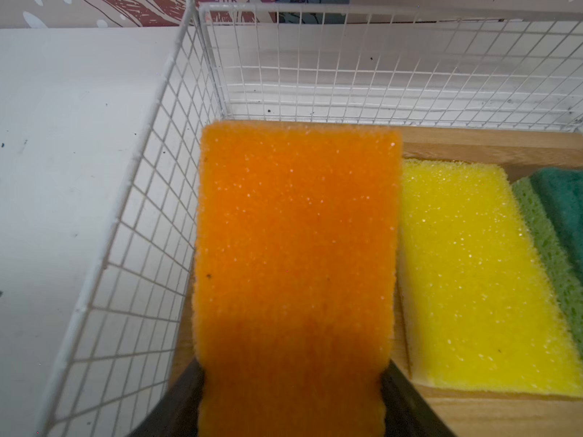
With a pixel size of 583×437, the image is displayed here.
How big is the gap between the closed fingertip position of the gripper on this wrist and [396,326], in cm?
7.2

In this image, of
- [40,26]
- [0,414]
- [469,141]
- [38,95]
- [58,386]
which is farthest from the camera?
[40,26]

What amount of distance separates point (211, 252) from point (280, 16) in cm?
31.4

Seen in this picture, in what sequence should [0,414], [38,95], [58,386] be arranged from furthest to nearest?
[38,95]
[0,414]
[58,386]

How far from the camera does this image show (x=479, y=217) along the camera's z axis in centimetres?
14.1

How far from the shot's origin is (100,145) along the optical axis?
196 millimetres

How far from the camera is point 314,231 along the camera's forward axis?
8.0 centimetres

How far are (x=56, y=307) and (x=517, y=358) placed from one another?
24.7 cm

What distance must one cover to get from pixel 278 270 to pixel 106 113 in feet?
0.75

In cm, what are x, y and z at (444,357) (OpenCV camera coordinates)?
(6.9, 5.8, 11.2)

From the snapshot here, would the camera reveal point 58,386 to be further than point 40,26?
No

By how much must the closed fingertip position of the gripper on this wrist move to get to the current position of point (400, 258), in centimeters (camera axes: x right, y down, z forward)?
(6.3, -2.8, 4.3)

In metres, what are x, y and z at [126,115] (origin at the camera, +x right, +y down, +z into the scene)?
(-0.143, -0.083, 0.210)

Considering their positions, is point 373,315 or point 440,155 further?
point 440,155

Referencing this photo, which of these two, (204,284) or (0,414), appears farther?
(0,414)

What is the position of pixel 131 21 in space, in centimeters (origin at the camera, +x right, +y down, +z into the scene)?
(-19.0, -21.8, 28.5)

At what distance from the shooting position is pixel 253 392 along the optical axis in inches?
2.99

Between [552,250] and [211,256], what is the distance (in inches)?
7.44

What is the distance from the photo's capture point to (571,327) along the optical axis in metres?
0.13

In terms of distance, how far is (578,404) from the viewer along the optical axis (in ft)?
0.40

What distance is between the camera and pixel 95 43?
9.72 inches

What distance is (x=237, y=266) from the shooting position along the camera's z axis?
79 mm

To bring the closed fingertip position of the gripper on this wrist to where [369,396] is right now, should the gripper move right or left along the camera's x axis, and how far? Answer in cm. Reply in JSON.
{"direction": "right", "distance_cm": 2.6}

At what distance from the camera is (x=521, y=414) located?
121 millimetres

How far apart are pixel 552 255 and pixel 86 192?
306 millimetres

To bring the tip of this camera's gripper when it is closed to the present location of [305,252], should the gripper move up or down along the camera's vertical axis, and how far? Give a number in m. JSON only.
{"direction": "up", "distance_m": 0.039}

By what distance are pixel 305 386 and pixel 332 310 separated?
0.076 ft
